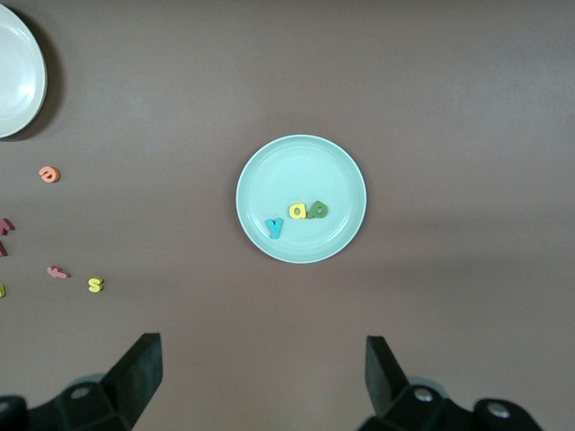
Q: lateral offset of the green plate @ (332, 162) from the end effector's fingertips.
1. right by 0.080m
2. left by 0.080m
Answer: 1.
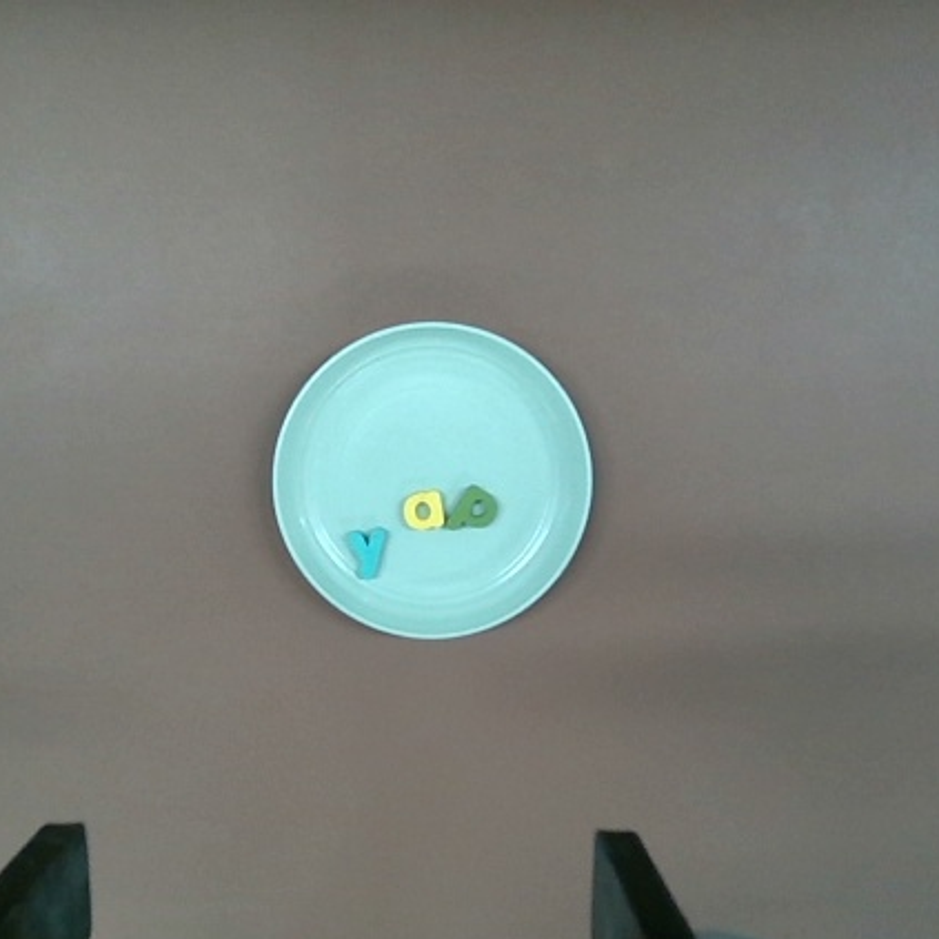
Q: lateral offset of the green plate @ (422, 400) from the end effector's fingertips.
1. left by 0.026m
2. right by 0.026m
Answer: 2.
